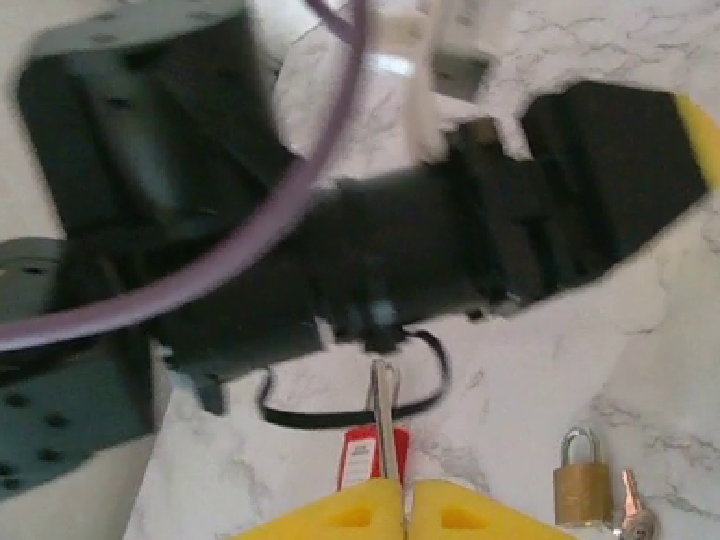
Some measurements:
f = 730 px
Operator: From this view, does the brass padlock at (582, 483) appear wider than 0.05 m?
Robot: no
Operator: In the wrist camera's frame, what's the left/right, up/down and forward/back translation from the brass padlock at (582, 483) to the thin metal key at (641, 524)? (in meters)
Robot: 0.019 m to the right, then 0.010 m down, then 0.020 m back
